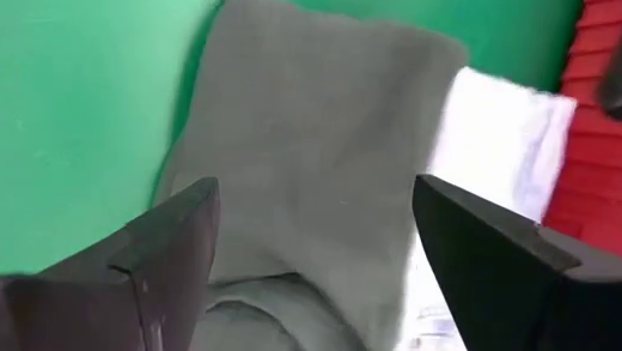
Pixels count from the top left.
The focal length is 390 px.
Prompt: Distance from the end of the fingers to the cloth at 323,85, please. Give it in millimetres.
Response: My estimate: 163 millimetres.

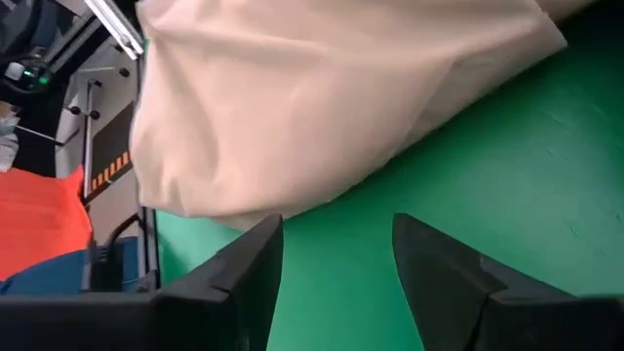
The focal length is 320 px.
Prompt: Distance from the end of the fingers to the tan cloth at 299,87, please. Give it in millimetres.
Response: My estimate: 74 millimetres.

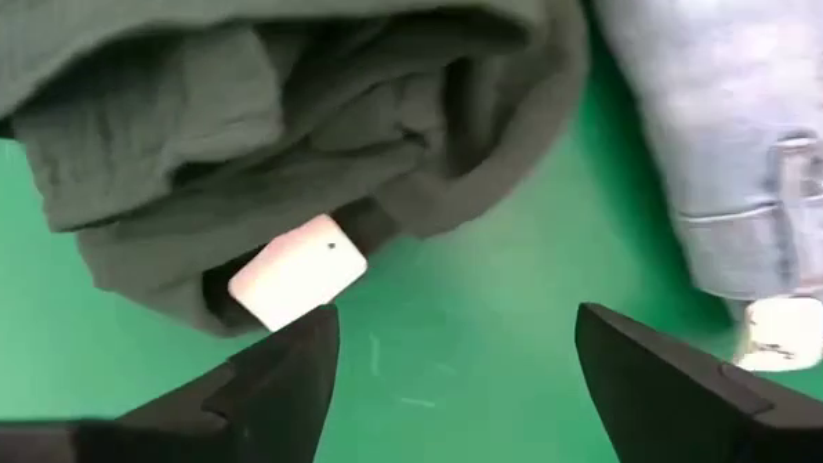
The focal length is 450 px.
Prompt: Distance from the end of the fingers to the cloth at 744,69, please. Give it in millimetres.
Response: My estimate: 167 millimetres.

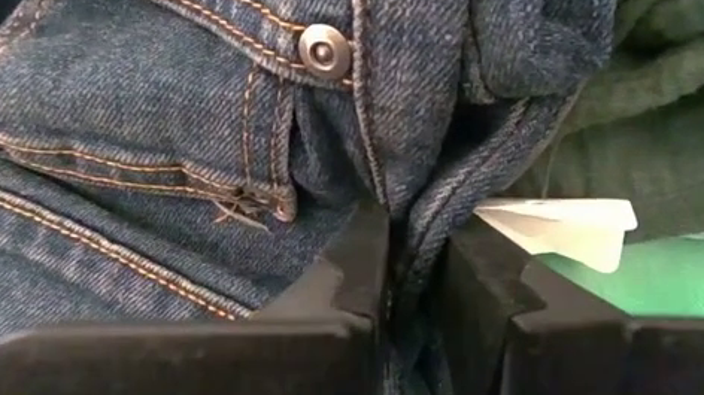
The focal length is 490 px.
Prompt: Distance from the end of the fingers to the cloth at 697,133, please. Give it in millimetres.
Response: My estimate: 72 millimetres.

